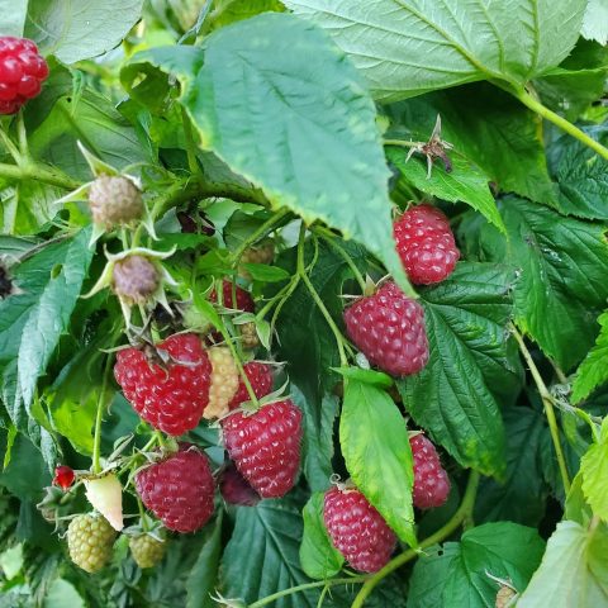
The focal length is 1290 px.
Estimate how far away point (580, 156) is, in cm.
34.2
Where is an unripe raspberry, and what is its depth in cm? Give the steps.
Location: (90, 541)
Edges: (88, 514), (93, 571)
Apparent size = sqrt((93 - 88)**2 + (571 - 514)**2) = 57 px
Physical size ~ 1.5 cm
Distance = focal length * physical size / apparent size = 1290 * 1.5 / 57 = 33.9 cm
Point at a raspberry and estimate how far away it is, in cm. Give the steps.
Location: (167, 383)
Edges: (117, 357), (207, 403)
Apparent size = sqrt((207 - 117)**2 + (403 - 357)**2) = 101 px
Physical size ~ 2.1 cm
Distance = focal length * physical size / apparent size = 1290 * 2.1 / 101 = 26.8 cm
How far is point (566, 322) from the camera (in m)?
0.332
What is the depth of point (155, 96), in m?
0.300
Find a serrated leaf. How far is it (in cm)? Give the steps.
Location: (289, 122)
Edges: (208, 43), (411, 289)
Apparent size = sqrt((411 - 208)**2 + (289 - 43)**2) = 319 px
Physical size ~ 6.0 cm
Distance = focal length * physical size / apparent size = 1290 * 6.0 / 319 = 24.3 cm
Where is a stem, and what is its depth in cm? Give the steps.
Location: (547, 408)
Edges: (513, 326), (569, 490)
Apparent size = sqrt((569 - 513)**2 + (490 - 326)**2) = 173 px
Physical size ~ 4.4 cm
Distance = focal length * physical size / apparent size = 1290 * 4.4 / 173 = 32.8 cm
